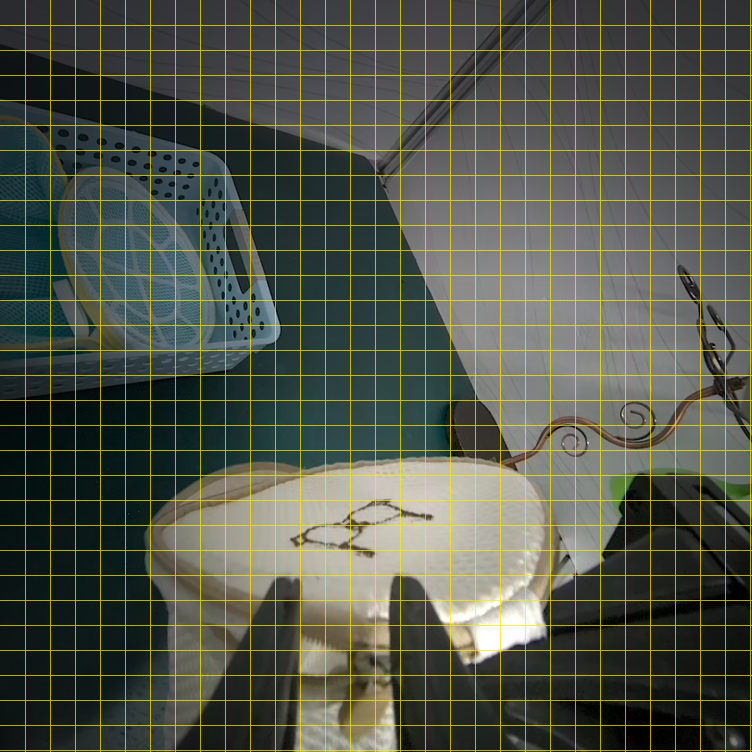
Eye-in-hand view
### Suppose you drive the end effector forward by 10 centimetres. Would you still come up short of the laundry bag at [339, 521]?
no

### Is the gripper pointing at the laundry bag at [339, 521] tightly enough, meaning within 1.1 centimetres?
no

